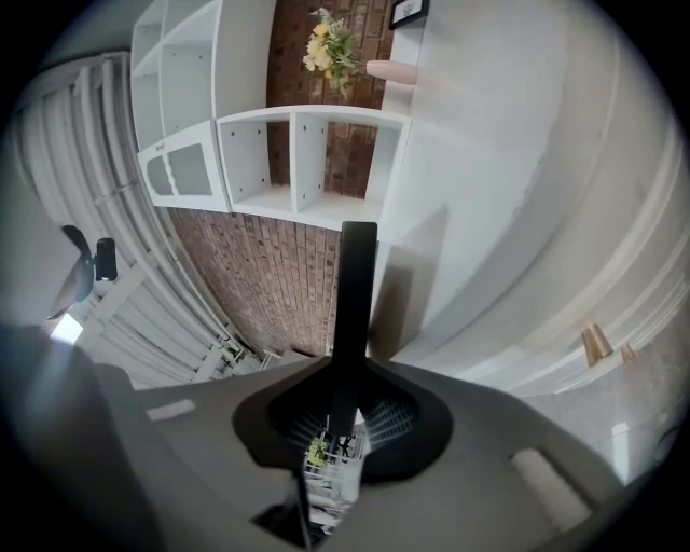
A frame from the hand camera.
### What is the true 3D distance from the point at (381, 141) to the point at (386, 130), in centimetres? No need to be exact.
4 centimetres

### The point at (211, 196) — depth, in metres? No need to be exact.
0.42 metres

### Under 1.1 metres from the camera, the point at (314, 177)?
yes

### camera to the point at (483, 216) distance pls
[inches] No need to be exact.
2 inches

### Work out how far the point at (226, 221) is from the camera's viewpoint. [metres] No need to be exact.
0.89 metres

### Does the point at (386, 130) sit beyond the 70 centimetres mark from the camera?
no

